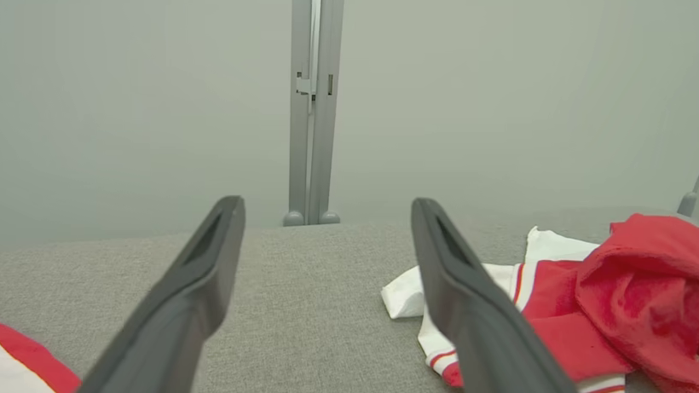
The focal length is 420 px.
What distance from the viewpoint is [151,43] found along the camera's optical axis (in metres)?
0.616

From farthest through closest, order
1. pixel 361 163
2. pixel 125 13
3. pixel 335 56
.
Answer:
pixel 361 163 > pixel 335 56 > pixel 125 13

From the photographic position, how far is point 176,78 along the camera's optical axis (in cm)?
64.6

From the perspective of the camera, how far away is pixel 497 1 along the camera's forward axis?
74.1 cm

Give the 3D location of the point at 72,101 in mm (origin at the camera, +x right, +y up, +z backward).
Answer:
(-435, 151, -613)

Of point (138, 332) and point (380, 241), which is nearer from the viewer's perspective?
point (138, 332)

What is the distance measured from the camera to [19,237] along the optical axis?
66.8 cm

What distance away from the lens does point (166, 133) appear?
2.215ft

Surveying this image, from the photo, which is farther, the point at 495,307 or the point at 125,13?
the point at 125,13

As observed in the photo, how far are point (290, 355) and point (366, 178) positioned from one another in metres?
0.544

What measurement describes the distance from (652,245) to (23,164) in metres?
0.823

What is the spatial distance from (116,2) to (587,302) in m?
0.685

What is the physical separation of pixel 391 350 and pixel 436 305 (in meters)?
0.237

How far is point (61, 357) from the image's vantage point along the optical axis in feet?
0.880

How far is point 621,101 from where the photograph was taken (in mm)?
905

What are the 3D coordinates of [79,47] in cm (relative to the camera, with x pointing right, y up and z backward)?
(-40.8, 22.7, -58.8)

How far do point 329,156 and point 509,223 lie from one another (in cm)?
34.6

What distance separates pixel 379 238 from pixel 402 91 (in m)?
0.373

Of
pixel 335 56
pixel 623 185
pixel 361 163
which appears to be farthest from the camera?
pixel 623 185

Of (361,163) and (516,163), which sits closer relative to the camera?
(361,163)

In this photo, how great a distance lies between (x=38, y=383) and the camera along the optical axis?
23.7cm

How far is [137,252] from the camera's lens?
0.401 meters

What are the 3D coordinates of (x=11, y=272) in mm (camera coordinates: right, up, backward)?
(-313, -71, -355)
